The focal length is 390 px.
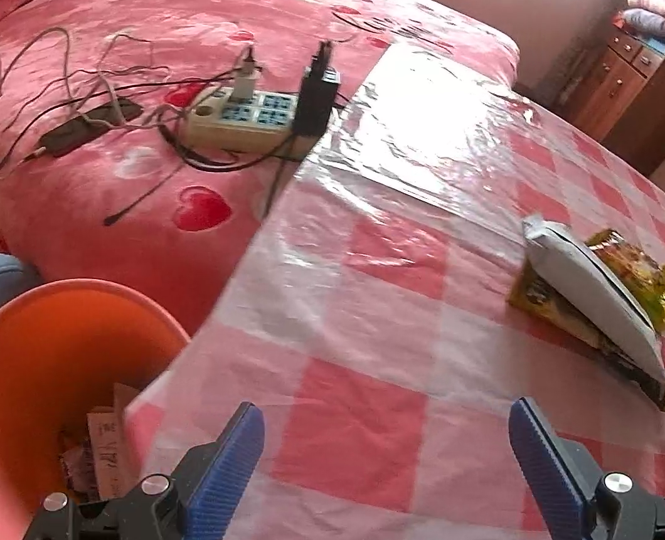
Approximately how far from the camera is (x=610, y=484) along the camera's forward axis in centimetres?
5.6

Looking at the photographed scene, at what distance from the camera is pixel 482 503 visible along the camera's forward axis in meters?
0.135

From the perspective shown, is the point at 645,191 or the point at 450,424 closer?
the point at 450,424

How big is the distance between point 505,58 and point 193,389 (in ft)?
4.035

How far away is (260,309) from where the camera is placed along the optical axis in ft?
0.570

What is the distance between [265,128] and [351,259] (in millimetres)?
253

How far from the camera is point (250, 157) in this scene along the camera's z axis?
385mm

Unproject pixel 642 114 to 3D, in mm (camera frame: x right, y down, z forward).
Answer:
(1271, -714, 1144)

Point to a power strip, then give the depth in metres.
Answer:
(241, 118), 0.396 metres

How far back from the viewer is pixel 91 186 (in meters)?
0.324

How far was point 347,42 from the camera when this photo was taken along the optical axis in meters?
0.673

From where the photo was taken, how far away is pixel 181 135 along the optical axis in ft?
1.281

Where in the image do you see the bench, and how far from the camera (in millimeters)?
[392,335], 181 millimeters

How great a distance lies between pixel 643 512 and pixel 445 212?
222 mm

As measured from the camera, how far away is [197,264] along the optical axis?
0.945 ft

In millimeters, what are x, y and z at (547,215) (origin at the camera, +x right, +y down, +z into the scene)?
(177, -49, 284)

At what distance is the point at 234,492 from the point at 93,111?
512 millimetres

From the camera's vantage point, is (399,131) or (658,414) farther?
(399,131)

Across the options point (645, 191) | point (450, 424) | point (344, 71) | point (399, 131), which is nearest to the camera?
point (450, 424)
